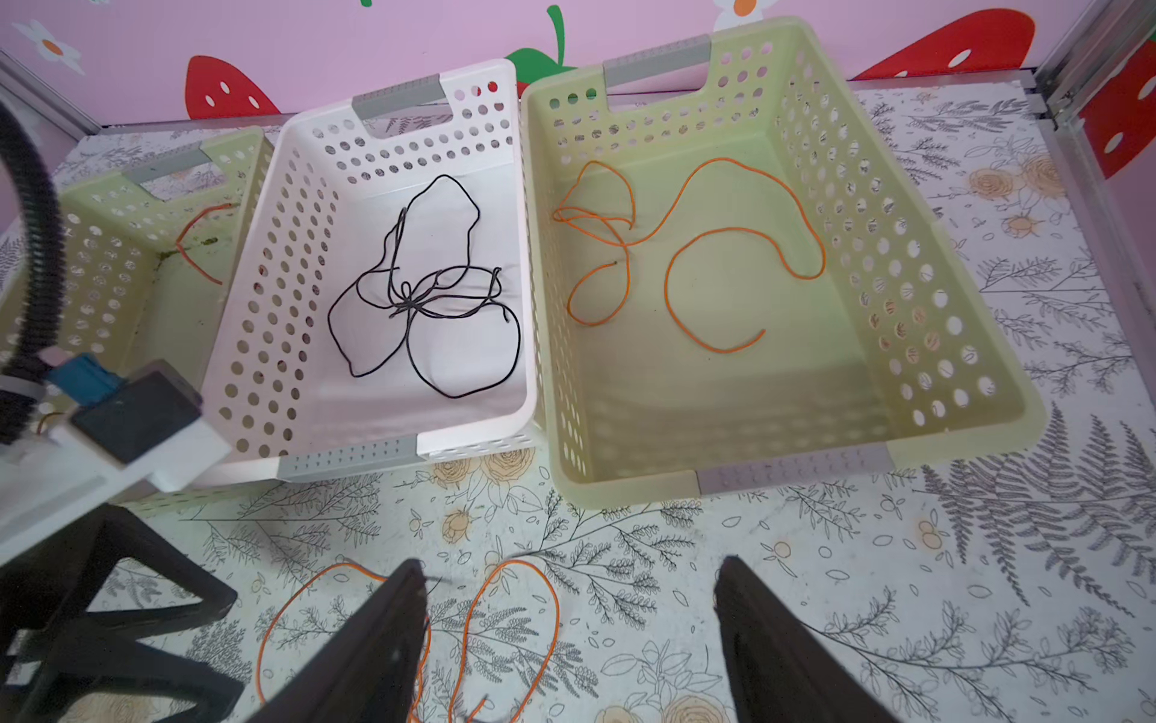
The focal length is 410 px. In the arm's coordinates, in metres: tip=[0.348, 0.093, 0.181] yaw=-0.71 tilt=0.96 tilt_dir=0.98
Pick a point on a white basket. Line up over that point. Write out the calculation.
White basket: pixel (310, 423)
Spot straight below the gripper: (615, 581)
Gap right in the picture: about -0.231 m
Gap up in the picture: about 0.105 m
Picture right, in the arm's axes = (cos(yaw), sin(yaw)) = (cos(-0.71), sin(-0.71)) = (0.758, -0.652)
Picture up, in the arm's axes = (-sin(yaw), cos(yaw)) = (0.652, 0.758)
Move = gap right * picture right + gap up * picture up = -0.231 * (0.758, -0.652) + 0.105 * (0.652, 0.758) = (-0.107, 0.230) m
Goal = tip + move = (0.348, 0.093) + (-0.107, 0.230) = (0.241, 0.323) m
Length of the move = sqrt((-0.107)^2 + 0.230^2) = 0.254 m
Lined up before moving (within 0.02 m)? 0.254 >= 0.02, so no
